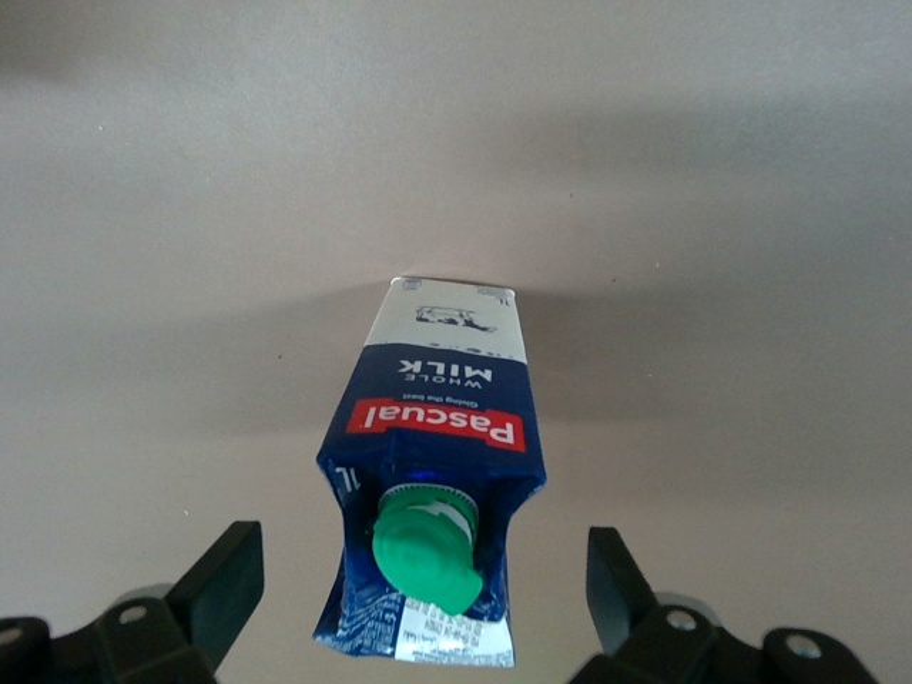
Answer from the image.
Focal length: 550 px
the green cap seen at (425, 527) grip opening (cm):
2.9
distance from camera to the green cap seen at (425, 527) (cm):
15.6
